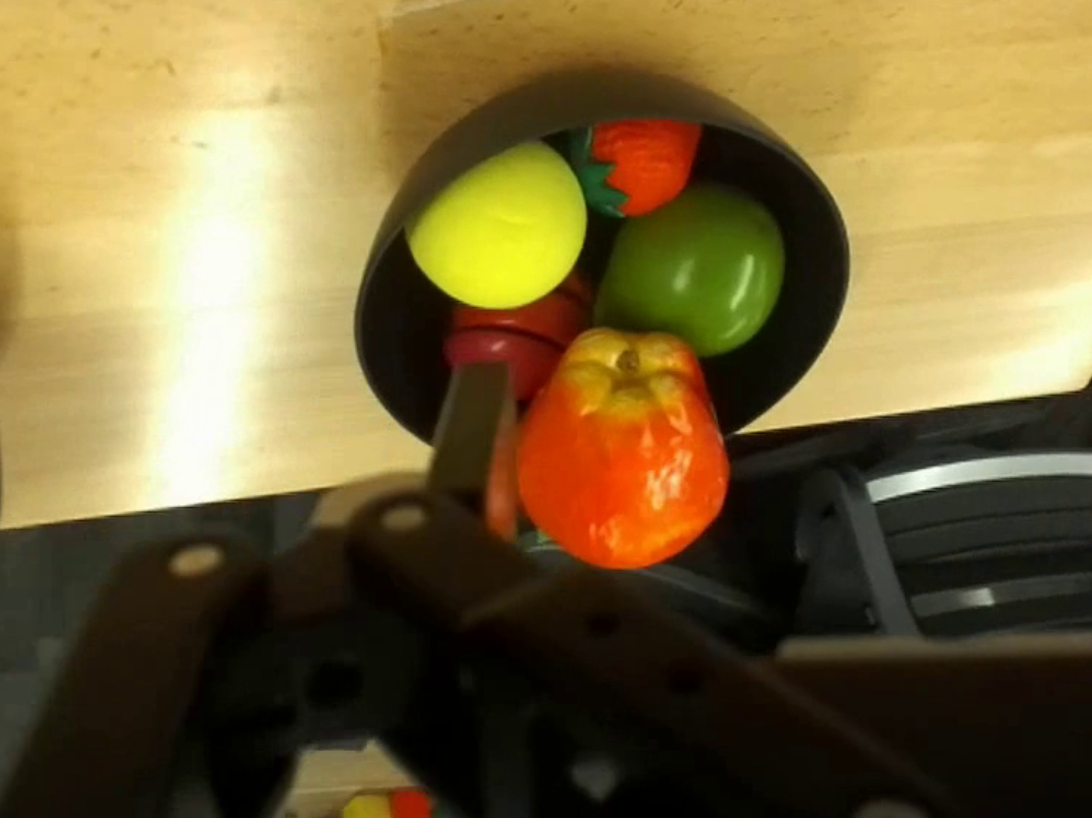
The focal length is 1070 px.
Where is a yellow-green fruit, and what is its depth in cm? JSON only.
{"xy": [500, 225], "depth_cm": 34.0}
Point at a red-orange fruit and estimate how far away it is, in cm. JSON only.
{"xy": [622, 469], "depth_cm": 35.1}
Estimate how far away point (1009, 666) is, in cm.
9.3
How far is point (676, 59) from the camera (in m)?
0.37
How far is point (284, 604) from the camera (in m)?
0.10
